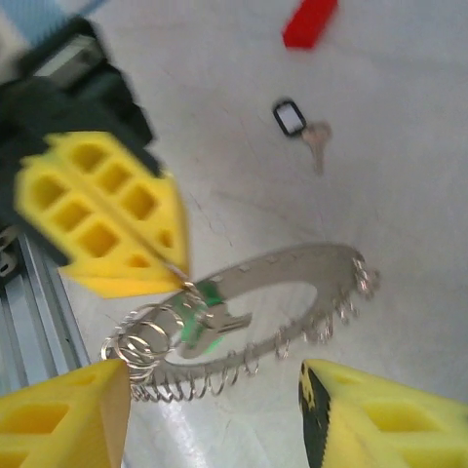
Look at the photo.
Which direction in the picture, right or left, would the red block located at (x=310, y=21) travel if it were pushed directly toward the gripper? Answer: left
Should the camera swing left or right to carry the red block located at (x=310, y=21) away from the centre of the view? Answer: left
